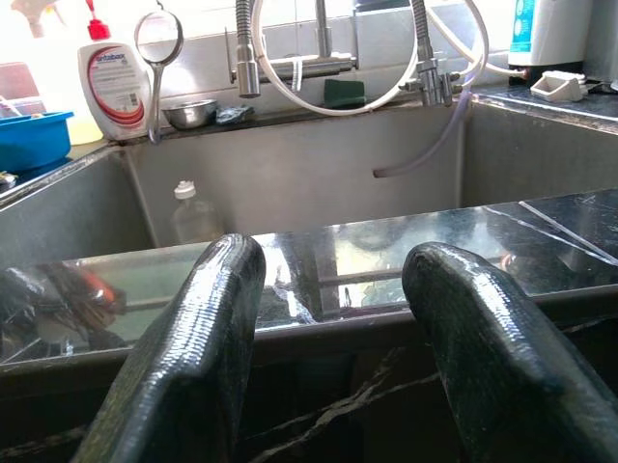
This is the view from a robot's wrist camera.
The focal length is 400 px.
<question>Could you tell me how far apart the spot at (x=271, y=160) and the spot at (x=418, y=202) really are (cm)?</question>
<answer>Around 24.0 centimeters, point to point.</answer>
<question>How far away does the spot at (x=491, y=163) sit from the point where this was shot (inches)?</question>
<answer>I'd say 20.1 inches.</answer>
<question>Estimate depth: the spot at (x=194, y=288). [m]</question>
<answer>Approximately 0.070 meters.</answer>
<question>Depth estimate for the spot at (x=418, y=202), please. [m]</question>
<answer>Approximately 0.623 meters.</answer>
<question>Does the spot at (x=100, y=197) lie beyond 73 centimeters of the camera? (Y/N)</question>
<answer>N.</answer>
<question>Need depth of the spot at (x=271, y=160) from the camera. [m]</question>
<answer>0.589 meters.</answer>
